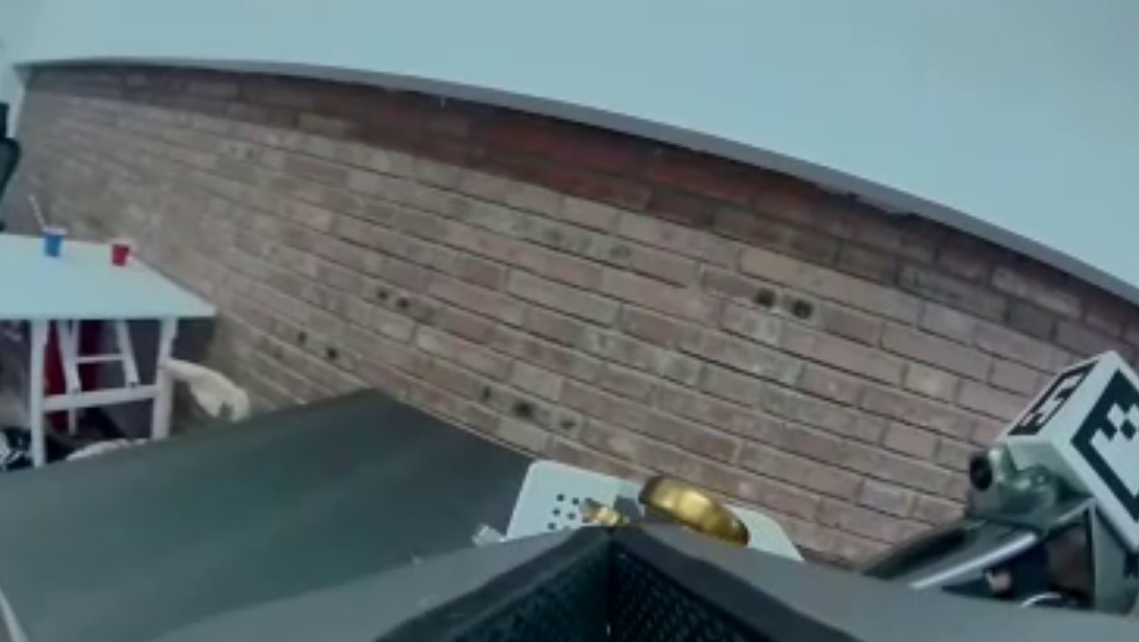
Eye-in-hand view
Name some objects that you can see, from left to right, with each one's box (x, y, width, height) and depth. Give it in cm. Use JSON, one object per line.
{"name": "white plastic basket", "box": [507, 460, 294, 97], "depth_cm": 44.1}
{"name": "gold metallic object", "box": [638, 476, 113, 69], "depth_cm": 17.8}

